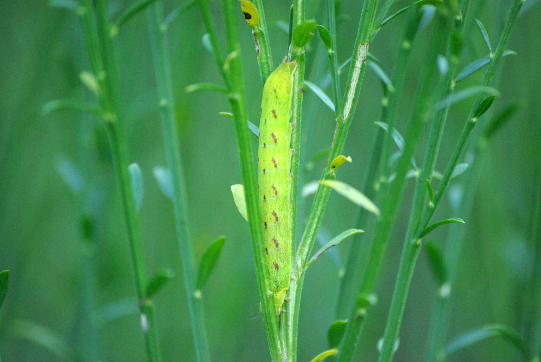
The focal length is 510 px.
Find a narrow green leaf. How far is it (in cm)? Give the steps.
Location: (485, 335)
Edge pixels: (447, 344), (521, 338)
Size in pixels = sqrt((521 - 447)^2 + (344 - 338)^2) = 74 px
True size: about 1.4 cm
Depth = focal length * true size / size in pixels = 510 * 1.4 / 74 = 9.6 cm
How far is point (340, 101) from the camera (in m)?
0.07
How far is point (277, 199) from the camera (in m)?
0.07
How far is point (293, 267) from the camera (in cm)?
7.0
